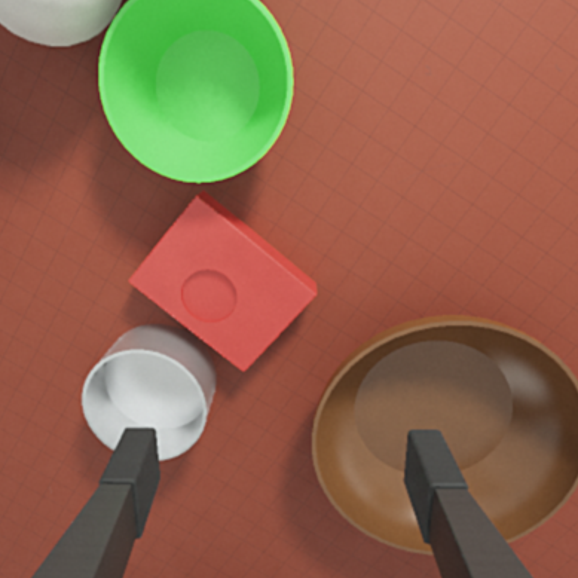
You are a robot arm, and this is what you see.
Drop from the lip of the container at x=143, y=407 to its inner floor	3 cm
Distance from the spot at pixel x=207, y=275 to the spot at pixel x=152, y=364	7 cm
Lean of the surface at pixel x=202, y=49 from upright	90 deg
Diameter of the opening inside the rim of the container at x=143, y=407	7 cm
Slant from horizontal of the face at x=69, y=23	65 deg
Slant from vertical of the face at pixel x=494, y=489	48 deg
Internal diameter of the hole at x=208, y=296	3 cm
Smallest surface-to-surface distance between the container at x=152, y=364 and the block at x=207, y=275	1 cm
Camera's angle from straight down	19 deg
